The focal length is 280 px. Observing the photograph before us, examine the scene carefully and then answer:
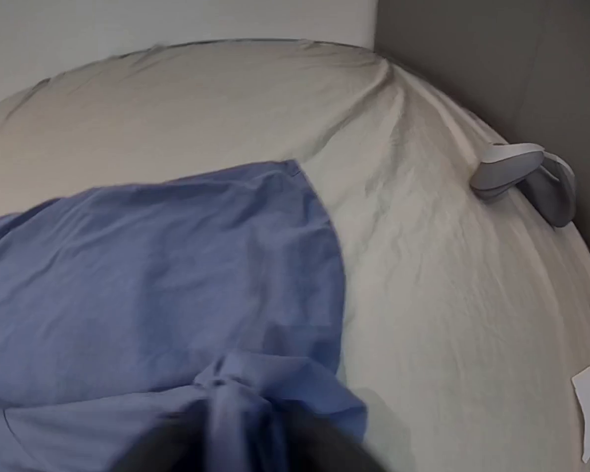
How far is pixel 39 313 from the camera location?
0.147 m

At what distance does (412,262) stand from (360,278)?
0.168ft

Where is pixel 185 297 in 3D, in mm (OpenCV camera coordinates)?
(-73, 40, 174)

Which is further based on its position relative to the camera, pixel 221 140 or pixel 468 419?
pixel 221 140

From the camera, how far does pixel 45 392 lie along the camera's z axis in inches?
4.44

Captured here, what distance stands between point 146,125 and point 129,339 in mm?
323

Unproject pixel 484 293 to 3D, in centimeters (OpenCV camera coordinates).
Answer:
(16.4, 4.1, 20.6)

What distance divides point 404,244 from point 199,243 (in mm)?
167

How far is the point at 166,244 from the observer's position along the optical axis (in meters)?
0.199

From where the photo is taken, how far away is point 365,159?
0.309m

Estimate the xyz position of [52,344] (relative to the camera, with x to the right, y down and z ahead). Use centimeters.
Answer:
(-16.8, 7.0, 13.4)

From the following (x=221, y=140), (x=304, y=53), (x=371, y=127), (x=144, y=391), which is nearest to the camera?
(x=144, y=391)

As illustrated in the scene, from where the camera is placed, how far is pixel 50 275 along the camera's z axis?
168mm

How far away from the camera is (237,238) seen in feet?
0.694

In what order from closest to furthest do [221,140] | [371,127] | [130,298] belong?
[130,298], [221,140], [371,127]

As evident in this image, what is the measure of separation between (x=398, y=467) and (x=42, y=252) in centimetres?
31.9

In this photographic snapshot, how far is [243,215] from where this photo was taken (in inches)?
8.99

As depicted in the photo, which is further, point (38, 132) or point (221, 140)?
point (38, 132)

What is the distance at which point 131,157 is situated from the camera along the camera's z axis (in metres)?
0.293

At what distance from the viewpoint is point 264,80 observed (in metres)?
0.476

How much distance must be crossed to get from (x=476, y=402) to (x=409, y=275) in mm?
108

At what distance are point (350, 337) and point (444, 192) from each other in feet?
0.697
